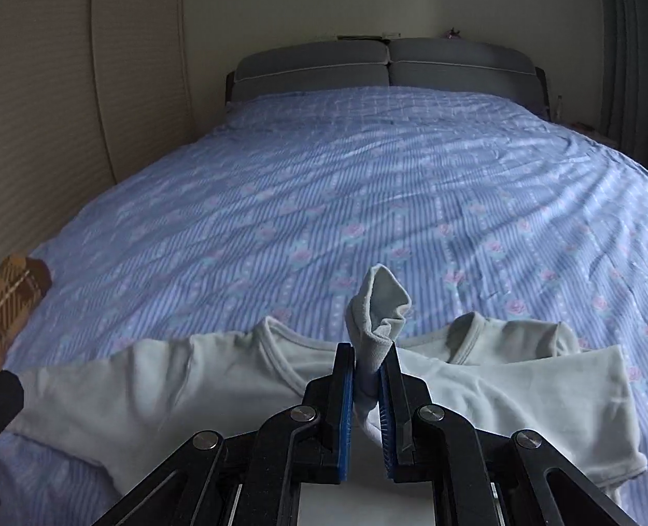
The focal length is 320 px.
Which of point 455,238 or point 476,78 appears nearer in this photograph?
point 455,238

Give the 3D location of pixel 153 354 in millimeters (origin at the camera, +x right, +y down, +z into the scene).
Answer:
(-148, 77, 238)

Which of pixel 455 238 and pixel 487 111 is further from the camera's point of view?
pixel 487 111

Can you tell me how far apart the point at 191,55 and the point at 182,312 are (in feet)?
7.493

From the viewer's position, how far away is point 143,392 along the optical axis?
213 millimetres

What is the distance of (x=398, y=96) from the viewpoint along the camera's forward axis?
1182 mm

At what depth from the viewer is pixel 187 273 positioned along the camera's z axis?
0.330 meters

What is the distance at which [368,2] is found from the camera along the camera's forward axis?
1476 mm

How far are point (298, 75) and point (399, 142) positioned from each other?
1.190 metres

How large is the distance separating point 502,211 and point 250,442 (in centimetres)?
40.6

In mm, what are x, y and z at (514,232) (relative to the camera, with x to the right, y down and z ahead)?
(217, -36, 318)

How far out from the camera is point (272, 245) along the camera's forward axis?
0.350 metres

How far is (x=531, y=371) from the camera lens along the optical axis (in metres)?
0.167

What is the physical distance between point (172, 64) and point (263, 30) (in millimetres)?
648

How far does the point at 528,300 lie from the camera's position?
241 mm

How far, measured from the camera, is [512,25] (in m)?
1.339

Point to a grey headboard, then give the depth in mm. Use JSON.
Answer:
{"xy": [385, 64], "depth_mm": 1481}

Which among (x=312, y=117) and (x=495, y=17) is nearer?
(x=312, y=117)
